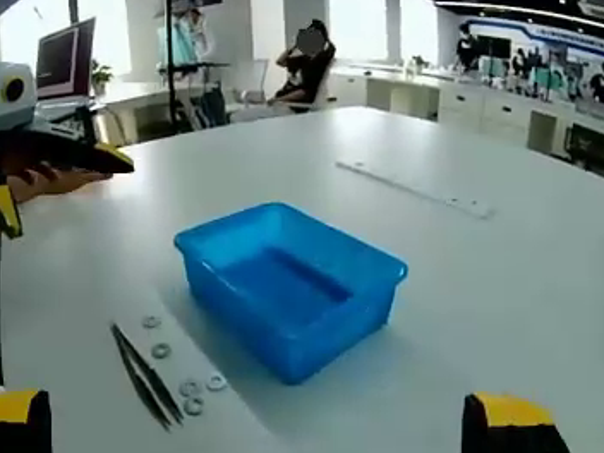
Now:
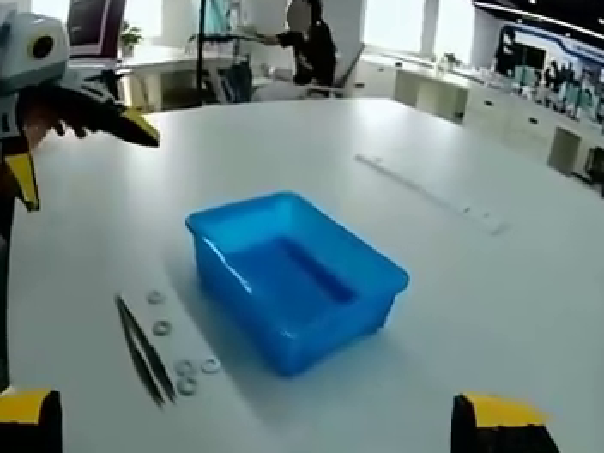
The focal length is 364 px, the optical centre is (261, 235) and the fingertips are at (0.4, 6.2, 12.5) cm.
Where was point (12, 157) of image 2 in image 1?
out of view
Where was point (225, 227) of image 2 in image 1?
[215, 243]
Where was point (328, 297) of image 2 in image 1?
[327, 299]
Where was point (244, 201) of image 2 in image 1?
[231, 215]
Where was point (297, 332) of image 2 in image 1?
[297, 333]
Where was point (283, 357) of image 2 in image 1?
[287, 364]
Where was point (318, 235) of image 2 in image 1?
[309, 241]
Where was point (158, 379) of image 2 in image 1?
[162, 402]
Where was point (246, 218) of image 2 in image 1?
[235, 232]
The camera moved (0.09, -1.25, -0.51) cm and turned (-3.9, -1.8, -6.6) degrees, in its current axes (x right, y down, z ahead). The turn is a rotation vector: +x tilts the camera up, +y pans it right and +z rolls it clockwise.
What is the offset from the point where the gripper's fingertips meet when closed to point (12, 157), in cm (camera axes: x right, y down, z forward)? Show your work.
In image 1: out of view, so can't triangulate
Estimated depth ≈ 24.0 cm
Right of the camera ≈ -20.2 cm
Down from the camera ≈ -6.3 cm
From the fingertips = (right, down, depth) − fingertips = (-20.2, -6.3, 24.0) − (0.4, 6.2, 12.5) = (-20.6, -12.5, 11.5) cm
Between the fingers? no
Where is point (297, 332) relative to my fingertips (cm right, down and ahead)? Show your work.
In image 1: (297, 333)
Lens distortion: too large to triangulate
Estimated depth ≈ 21.5 cm
Right of the camera ≈ 2.2 cm
Down from the camera ≈ 5.9 cm
From the fingertips = (right, down, depth) − fingertips = (2.2, 5.9, 21.5) − (0.4, 6.2, 12.5) = (1.8, -0.3, 9.0) cm
Between the fingers? no
